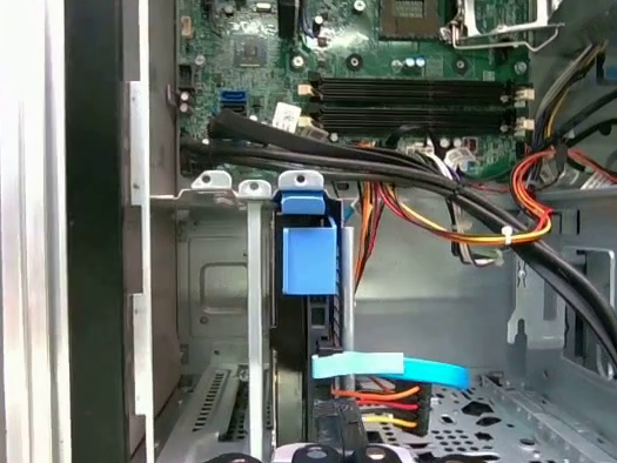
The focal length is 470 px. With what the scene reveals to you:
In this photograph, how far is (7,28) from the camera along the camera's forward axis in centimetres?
32.3

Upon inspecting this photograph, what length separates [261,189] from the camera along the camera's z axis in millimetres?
179

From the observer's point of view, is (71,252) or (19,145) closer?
(71,252)

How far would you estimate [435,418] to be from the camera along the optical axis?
28.2 cm

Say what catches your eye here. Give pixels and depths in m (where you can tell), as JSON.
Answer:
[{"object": "disk", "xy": [309, 261], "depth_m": 0.181}, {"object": "flat blue cable", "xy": [393, 367]}]

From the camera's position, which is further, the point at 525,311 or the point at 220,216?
the point at 220,216

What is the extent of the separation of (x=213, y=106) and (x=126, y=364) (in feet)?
0.653

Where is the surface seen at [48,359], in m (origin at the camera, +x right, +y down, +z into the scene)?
(-0.186, 0.091, 0.329)

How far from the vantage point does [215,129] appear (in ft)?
0.918

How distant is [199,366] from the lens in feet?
1.080

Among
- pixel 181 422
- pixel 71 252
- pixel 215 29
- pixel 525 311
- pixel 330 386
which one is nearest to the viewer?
pixel 71 252

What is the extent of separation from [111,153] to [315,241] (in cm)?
8.0

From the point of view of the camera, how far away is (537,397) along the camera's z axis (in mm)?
314

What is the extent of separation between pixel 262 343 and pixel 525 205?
0.190 m

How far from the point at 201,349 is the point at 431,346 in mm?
169

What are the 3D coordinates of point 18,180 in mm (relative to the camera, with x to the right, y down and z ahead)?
(-205, -36, 326)

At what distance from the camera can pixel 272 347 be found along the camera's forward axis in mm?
185

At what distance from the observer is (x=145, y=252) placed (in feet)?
0.553
